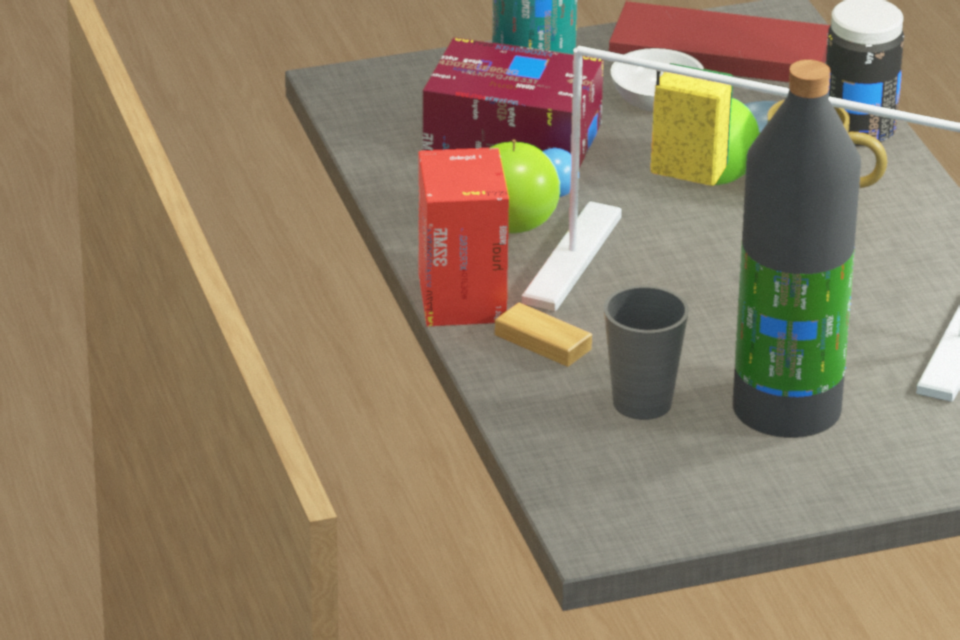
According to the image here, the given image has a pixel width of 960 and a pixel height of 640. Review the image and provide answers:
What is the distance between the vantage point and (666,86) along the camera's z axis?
301.7 cm

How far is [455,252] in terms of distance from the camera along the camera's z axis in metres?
3.023

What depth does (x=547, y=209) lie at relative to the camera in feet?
10.349

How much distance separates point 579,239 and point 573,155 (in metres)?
0.097

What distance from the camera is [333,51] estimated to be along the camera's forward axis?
186.91 inches

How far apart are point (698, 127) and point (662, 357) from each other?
221mm

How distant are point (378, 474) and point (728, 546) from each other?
1.205m

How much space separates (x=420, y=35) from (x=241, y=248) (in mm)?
554

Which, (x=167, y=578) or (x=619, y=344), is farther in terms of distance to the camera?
(x=167, y=578)

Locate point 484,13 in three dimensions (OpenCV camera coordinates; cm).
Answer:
(0.6, -40.1, 483.5)

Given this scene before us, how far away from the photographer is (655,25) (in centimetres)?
344.7

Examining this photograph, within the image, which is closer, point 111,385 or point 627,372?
point 627,372

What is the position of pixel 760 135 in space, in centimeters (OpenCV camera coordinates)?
(21.5, -14.1, 283.4)

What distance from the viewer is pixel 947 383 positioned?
297.9 centimetres

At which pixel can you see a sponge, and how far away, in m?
(691, 127), 3.028 m

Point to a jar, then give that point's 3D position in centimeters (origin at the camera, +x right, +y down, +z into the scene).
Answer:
(866, 62), at (34.0, -22.7, 325.4)

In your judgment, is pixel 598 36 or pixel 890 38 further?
pixel 598 36

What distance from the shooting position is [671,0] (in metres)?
4.869

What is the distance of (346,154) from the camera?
328.9 cm
